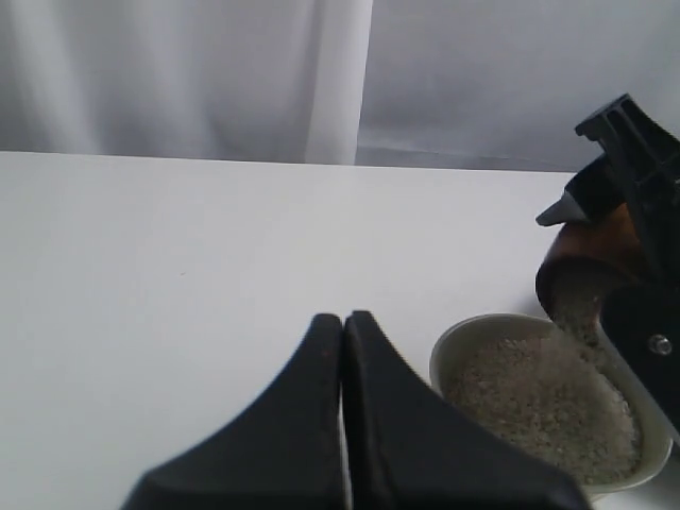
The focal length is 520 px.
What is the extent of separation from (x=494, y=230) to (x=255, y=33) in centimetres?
35.5

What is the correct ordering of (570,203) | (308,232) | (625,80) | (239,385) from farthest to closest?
(625,80), (308,232), (239,385), (570,203)

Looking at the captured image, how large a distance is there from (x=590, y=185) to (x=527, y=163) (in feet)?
1.748

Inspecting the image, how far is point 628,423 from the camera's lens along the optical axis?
0.297 m

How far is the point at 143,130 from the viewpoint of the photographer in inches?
26.64

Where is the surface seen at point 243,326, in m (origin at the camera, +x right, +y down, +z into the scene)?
(-0.072, 0.073, 0.402)

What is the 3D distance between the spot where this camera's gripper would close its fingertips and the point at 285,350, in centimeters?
27.2

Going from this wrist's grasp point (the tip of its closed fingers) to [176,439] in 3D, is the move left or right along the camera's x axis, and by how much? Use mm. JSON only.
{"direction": "left", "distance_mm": 99}

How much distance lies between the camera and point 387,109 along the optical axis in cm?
70.1

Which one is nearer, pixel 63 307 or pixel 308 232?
pixel 63 307

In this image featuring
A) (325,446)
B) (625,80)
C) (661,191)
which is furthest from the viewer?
(625,80)

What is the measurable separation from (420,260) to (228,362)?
0.206 metres

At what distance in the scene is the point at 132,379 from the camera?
13.94 inches

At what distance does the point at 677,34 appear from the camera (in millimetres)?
697

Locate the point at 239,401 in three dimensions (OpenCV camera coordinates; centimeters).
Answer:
(-6.4, 11.0, 34.2)

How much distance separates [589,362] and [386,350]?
0.274 meters

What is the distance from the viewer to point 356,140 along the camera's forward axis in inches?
26.98

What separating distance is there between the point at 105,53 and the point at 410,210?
15.85 inches

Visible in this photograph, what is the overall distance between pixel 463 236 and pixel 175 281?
0.925 ft

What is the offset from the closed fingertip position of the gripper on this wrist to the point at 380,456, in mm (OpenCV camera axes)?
(3, -6, -58)

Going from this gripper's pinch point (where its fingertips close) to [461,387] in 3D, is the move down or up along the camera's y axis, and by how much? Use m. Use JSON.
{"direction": "down", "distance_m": 0.065}

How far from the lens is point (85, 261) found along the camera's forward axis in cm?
46.2

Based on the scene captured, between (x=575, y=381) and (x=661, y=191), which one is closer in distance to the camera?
(x=661, y=191)

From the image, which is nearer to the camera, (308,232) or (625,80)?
(308,232)

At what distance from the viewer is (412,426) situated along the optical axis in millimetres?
70

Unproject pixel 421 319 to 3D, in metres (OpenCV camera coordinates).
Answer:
(0.067, 0.071, 0.421)

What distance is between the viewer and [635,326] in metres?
0.177
